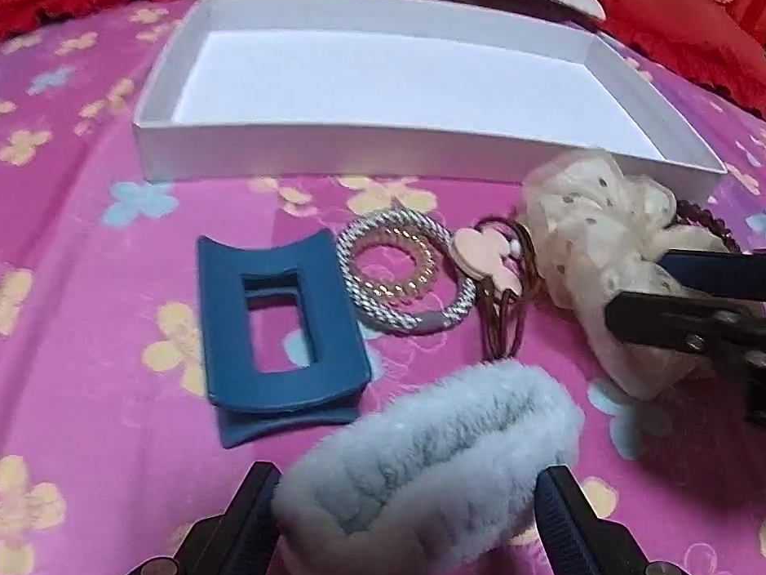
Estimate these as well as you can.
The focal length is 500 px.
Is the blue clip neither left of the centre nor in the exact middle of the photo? no
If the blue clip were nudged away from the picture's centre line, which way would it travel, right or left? left
